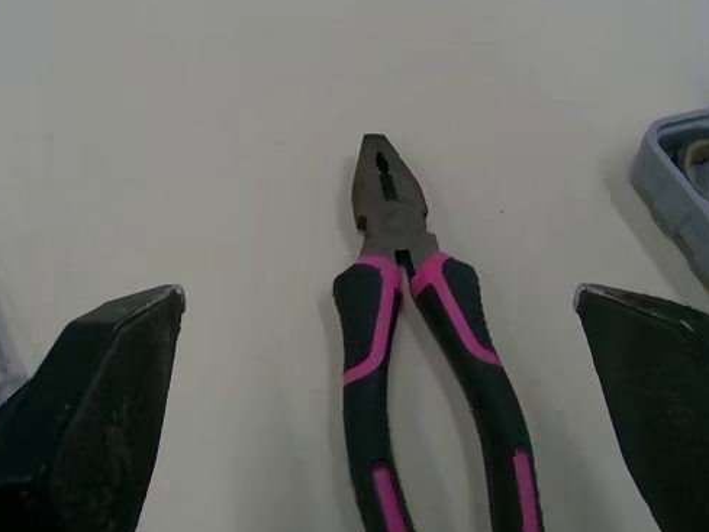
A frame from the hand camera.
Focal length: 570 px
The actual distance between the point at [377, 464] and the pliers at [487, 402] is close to 3.6 cm.
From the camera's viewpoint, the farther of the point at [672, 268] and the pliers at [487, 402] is the point at [672, 268].
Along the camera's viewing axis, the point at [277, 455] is 17.3 cm out.
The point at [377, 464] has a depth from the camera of 14.9 cm.
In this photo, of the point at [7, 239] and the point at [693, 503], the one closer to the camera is the point at [693, 503].
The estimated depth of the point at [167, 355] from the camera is 9.2 cm.
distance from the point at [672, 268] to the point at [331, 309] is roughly 12.7 cm
